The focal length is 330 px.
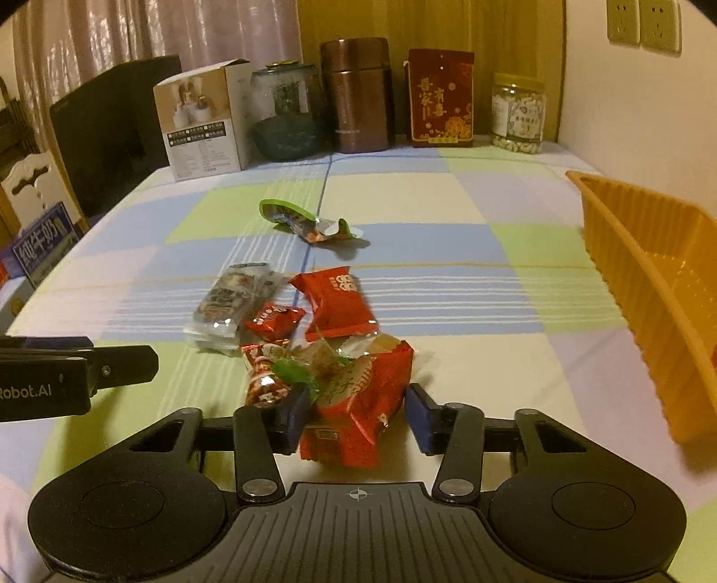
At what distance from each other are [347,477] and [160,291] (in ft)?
0.76

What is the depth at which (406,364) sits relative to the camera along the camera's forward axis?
15.1cm

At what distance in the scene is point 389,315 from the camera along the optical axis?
223mm

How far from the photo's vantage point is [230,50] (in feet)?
3.35

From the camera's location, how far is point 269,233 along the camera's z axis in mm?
323

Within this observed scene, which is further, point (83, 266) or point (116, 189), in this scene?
point (116, 189)

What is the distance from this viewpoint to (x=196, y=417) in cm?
8.2

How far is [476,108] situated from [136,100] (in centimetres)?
73.1

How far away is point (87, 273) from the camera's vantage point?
30.8cm

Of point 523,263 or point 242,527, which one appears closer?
point 242,527

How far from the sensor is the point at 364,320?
0.697ft

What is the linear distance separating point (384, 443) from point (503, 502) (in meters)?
0.11

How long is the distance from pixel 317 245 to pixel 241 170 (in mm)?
291

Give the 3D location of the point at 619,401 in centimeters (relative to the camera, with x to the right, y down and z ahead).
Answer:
(15.8, 5.4, 15.0)

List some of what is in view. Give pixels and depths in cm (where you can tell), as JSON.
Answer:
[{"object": "green packet", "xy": [305, 222], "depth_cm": 28.6}, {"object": "red snack packet", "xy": [354, 399], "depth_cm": 12.2}, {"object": "orange basket", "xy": [650, 292]}, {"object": "clear nut-bar packet", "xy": [233, 301]}]

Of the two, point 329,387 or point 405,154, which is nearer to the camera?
point 329,387

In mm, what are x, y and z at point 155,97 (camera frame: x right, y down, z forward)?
(-320, -341, 384)

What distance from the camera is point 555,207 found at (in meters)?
0.33
